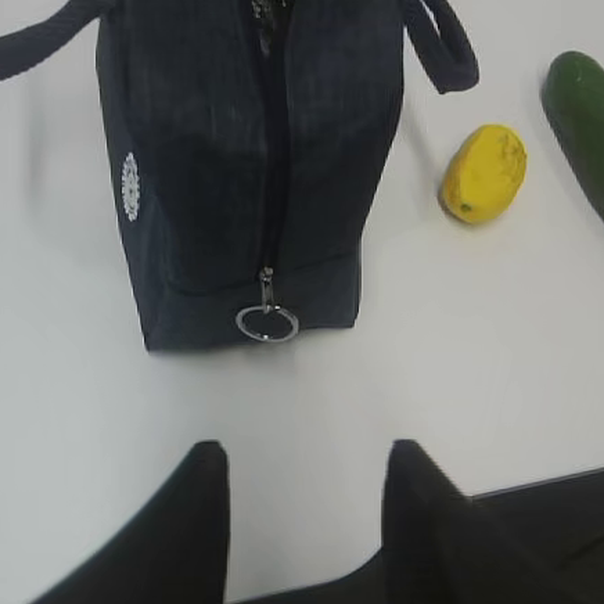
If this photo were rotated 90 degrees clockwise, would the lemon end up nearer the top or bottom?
bottom

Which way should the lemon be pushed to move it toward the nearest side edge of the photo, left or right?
right

